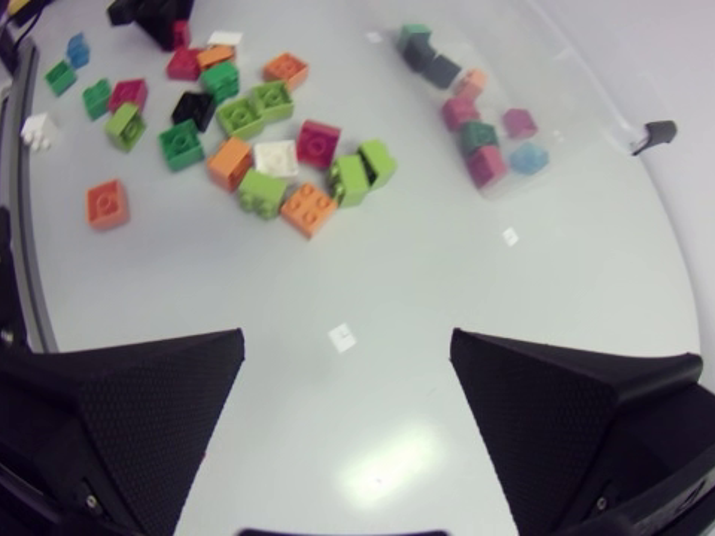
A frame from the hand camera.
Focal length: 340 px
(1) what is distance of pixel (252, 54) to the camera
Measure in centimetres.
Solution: 29.4 centimetres
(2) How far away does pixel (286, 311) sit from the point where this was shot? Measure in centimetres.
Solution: 24.9 centimetres
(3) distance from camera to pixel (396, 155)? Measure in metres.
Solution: 0.304 metres
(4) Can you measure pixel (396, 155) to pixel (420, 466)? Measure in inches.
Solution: 11.0 inches
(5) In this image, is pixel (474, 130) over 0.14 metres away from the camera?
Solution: yes
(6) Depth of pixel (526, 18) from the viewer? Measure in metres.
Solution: 0.161 metres
